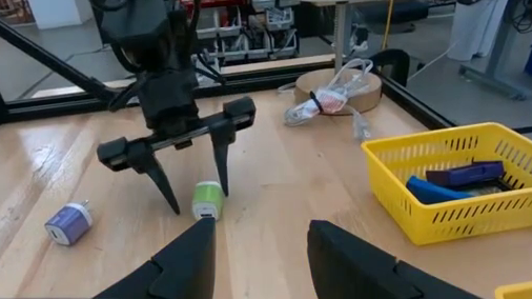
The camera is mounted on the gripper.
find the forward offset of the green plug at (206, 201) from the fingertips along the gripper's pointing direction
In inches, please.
~9.0 in.
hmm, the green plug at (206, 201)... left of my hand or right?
Left.
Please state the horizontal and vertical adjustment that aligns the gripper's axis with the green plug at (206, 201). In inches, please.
Left by 1.3 in, down by 3.9 in.
